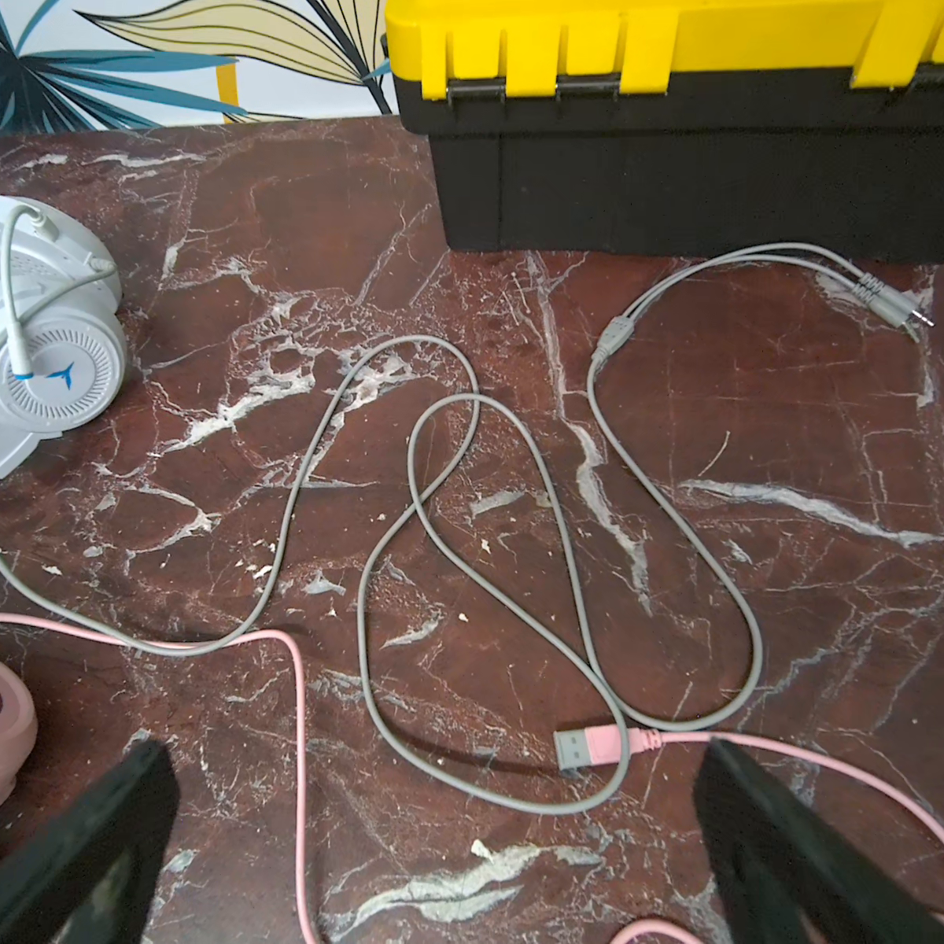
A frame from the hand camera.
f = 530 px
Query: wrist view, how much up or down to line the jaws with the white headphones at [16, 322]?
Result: The white headphones at [16, 322] is 1.8 cm up.
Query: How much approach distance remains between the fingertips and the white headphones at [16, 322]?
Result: About 24.3 cm.
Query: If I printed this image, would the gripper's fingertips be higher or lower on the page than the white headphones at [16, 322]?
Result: The gripper's fingertips are lower in the image.
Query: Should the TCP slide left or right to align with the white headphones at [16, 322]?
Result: Looks like left.
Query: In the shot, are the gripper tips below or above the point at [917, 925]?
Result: The gripper tips appear above the point at [917, 925] in the shot.
